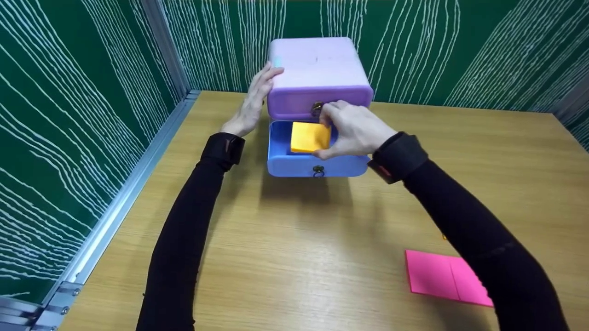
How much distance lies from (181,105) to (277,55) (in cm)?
47.1

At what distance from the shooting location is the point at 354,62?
19.58 inches

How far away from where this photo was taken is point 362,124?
0.382m

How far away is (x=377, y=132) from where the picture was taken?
37.9cm

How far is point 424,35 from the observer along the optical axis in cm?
63.1

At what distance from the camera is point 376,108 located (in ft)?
2.402

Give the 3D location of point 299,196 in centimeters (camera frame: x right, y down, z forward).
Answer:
(3.6, 6.5, 55.5)

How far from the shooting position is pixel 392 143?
36.2cm

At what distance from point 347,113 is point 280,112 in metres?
0.141

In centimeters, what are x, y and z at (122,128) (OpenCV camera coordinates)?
(-41.1, -9.9, 61.9)

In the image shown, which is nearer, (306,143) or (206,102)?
(306,143)

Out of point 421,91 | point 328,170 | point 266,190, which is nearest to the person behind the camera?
point 328,170

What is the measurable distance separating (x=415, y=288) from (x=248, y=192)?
0.375 m

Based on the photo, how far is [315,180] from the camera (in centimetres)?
58.1

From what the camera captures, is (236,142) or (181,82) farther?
(181,82)

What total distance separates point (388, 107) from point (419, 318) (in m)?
0.547

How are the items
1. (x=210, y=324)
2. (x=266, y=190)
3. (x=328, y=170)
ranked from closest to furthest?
(x=210, y=324), (x=328, y=170), (x=266, y=190)

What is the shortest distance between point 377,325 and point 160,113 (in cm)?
79.8

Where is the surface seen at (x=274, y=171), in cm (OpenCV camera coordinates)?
(-1.6, 0.8, 47.1)

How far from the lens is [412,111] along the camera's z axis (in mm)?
705

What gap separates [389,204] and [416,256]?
11.5 centimetres

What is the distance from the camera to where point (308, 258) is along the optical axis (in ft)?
1.511
